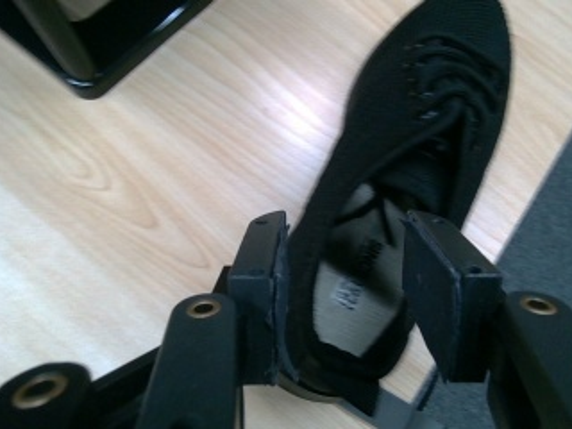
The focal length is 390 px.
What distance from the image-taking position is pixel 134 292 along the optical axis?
0.728 feet

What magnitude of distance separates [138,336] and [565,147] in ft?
3.863

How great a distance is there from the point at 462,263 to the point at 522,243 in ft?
3.308

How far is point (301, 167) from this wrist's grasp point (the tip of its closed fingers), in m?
0.144

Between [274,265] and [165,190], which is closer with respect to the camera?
[274,265]

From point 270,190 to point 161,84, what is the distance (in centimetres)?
10.0

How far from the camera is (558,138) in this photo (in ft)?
0.898

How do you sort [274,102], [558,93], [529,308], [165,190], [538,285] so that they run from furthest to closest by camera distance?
1. [538,285]
2. [558,93]
3. [274,102]
4. [165,190]
5. [529,308]

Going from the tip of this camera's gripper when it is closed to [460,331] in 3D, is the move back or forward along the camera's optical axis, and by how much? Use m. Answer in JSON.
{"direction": "back", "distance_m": 0.040}

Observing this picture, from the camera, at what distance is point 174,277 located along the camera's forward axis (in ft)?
0.741

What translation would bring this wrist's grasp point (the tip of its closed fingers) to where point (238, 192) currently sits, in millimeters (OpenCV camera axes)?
(-46, -20, 131)

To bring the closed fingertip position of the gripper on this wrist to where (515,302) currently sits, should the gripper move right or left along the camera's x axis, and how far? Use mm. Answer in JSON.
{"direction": "right", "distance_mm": 24}

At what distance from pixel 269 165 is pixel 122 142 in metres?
0.090

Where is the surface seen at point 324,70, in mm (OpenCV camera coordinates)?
(27, -101, 271)

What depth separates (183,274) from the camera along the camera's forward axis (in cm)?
22.7

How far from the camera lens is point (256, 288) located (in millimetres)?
73

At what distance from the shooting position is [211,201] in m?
0.240

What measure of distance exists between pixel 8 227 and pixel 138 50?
0.131m

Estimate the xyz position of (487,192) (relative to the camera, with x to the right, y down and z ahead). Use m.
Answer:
(0.138, -0.015, 0.257)

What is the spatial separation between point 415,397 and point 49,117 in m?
0.277

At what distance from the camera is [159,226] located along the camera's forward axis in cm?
23.3

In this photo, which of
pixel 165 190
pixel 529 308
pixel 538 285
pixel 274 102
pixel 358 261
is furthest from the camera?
pixel 538 285

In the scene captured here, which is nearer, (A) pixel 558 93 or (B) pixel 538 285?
(A) pixel 558 93

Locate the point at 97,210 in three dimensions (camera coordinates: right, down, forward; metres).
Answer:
(-0.109, -0.003, 0.233)

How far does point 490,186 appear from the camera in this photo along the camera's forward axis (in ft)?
0.849

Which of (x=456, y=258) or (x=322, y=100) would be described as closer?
(x=456, y=258)

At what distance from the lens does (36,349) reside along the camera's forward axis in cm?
21.1
